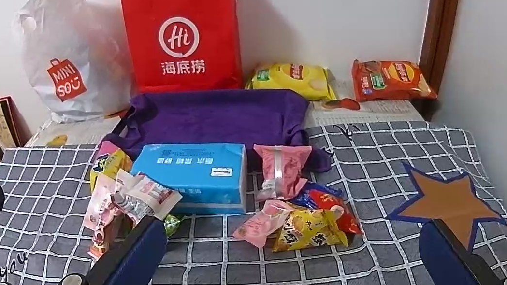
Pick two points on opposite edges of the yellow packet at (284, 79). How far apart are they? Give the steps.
True span ≈ 16.8 cm
Edges: (251, 77), (329, 84)
Span in pixels = √((329 − 251)² + (84 − 77)²) = 78 px
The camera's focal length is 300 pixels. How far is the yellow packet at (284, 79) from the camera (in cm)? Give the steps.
Depth = focal length × true span ÷ span in pixels = 300 × 16.8 ÷ 78 = 64.6 cm
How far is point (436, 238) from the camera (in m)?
0.09
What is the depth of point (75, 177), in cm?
40.5
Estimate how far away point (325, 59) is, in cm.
70.6
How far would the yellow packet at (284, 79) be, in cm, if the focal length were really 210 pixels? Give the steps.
Depth = focal length × true span ÷ span in pixels = 210 × 16.8 ÷ 78 = 45.2 cm
